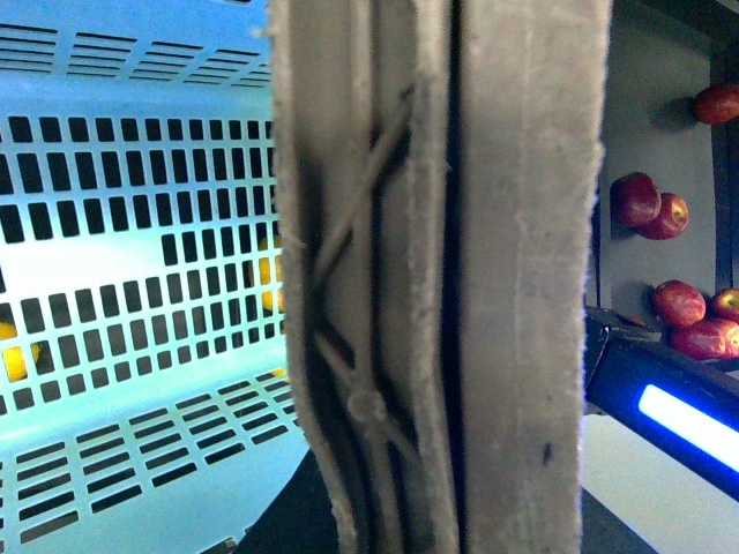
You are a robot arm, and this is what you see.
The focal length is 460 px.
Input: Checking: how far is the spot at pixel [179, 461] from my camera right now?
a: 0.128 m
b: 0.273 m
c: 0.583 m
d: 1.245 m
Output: b
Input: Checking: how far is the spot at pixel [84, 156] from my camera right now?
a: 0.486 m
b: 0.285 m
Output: b
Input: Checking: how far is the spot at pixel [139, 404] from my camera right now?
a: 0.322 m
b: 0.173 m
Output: a
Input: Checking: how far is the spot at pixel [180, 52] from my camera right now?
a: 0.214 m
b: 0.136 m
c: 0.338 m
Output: a
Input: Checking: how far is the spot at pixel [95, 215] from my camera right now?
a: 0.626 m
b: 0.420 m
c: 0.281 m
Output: c
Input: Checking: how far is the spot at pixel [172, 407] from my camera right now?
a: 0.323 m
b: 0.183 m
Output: a
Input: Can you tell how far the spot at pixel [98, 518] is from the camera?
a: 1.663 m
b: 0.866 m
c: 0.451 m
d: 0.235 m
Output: d
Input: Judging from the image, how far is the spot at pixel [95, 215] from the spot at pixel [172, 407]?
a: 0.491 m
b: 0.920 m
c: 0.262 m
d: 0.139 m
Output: d
